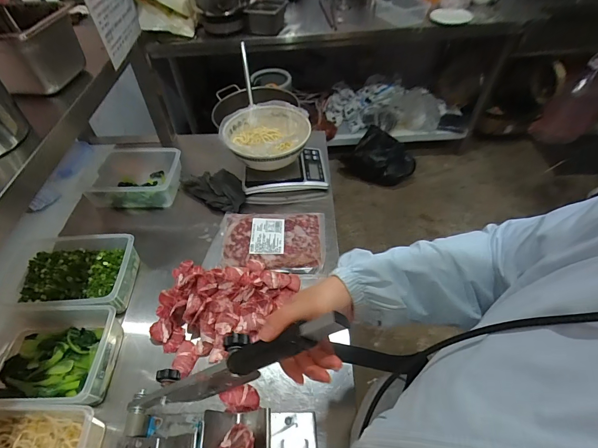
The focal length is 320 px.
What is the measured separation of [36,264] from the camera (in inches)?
23.96

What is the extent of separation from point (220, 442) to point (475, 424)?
0.33m

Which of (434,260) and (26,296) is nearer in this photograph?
(434,260)

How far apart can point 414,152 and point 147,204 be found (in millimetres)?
1806

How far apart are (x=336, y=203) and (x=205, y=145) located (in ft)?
3.42

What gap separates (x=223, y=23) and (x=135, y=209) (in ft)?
3.78

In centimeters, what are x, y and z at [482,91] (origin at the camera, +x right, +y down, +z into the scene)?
(107.0, -76.7, 202.9)

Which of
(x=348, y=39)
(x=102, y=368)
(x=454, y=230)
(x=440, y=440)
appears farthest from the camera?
(x=454, y=230)

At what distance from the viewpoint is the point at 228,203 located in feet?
2.47

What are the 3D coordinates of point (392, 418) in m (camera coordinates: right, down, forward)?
(0.075, 0.157, 0.257)

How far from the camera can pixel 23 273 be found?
23.37 inches

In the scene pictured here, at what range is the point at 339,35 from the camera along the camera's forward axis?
5.002ft

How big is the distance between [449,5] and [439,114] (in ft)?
2.15

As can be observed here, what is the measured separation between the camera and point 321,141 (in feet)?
3.05

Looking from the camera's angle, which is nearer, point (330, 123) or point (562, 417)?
point (562, 417)

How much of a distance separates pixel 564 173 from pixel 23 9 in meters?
2.61

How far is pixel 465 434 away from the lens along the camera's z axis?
0.19 m

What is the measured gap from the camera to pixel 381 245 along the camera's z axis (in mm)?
1813

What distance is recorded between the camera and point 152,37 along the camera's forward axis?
1.48 metres

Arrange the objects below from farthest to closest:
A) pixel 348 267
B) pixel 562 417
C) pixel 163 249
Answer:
pixel 163 249 → pixel 348 267 → pixel 562 417

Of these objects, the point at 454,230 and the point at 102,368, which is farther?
the point at 454,230

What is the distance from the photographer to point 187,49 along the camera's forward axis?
1543 mm

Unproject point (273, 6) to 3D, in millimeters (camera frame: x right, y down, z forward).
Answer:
(-121, -976, 1506)
